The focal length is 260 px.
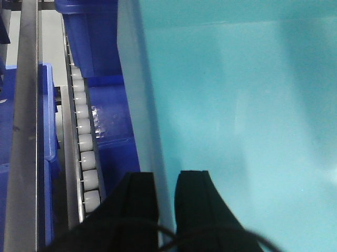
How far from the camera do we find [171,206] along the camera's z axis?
103 mm

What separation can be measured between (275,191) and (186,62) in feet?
0.416

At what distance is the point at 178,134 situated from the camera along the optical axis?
21.0cm

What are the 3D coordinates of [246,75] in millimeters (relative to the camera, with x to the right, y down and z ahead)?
(71, -32, 219)

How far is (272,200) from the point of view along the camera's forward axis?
204mm

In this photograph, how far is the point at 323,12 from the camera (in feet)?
0.769

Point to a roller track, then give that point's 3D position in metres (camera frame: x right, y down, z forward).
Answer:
(81, 142), at (-0.145, 0.051, 0.469)

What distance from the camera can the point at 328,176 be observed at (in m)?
0.217

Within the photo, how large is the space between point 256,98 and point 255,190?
2.95 inches

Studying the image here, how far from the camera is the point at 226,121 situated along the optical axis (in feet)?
0.697

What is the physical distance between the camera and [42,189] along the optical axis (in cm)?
36.7

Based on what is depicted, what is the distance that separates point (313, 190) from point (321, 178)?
0.013m

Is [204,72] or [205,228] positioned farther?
[204,72]

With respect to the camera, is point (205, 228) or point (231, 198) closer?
point (205, 228)

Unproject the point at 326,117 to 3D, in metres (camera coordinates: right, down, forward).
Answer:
(0.141, 0.003, 0.225)

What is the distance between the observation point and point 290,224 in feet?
0.663

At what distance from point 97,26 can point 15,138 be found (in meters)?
0.216

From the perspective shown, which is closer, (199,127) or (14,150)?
(199,127)
